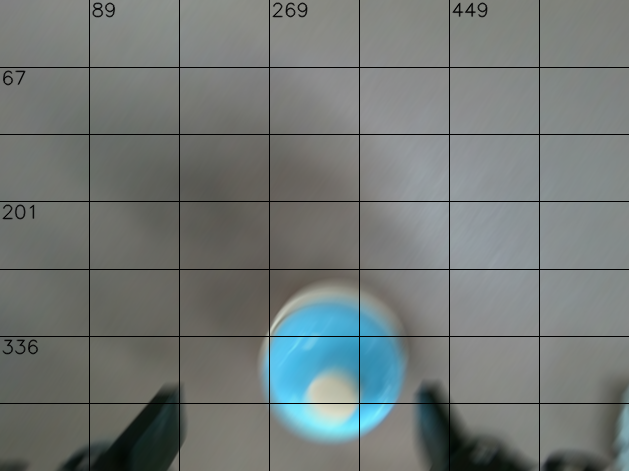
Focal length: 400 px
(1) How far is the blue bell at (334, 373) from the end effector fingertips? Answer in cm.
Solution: 2.6 cm.
